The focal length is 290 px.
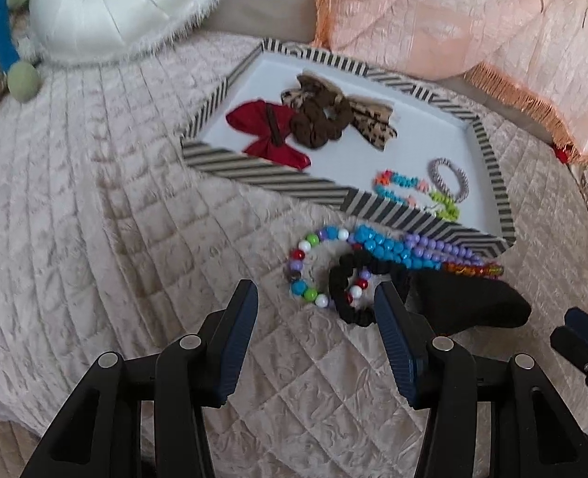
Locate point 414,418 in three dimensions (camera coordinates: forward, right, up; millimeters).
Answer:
(171, 85, -134)

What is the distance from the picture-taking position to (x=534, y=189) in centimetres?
34.4

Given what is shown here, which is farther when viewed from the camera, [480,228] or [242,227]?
[480,228]

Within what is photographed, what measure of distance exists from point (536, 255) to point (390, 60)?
38.2 centimetres

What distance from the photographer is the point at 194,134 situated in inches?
9.32

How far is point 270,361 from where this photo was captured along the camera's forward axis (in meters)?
0.179

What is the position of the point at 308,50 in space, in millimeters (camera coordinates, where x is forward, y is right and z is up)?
(330, 15, 251)

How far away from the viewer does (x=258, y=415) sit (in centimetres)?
16.4

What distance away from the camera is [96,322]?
16.8 cm

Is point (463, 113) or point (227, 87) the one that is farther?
point (463, 113)

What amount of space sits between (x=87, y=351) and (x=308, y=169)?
243 millimetres

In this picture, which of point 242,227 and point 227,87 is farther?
point 227,87

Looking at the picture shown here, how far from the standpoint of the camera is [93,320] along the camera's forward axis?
0.551ft

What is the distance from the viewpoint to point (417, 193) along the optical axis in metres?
0.276

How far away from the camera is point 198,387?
6.7 cm

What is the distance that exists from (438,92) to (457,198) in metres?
0.273

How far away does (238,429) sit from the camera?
0.159 m

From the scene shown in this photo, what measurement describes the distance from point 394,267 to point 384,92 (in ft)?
0.882

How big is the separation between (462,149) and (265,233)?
301mm

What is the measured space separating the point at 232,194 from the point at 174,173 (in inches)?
2.41

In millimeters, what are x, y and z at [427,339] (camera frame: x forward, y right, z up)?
(78, 40, -31)

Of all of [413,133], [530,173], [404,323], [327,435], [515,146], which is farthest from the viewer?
[515,146]

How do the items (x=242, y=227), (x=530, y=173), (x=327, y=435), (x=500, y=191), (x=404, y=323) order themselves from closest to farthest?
(x=404, y=323) → (x=327, y=435) → (x=242, y=227) → (x=500, y=191) → (x=530, y=173)
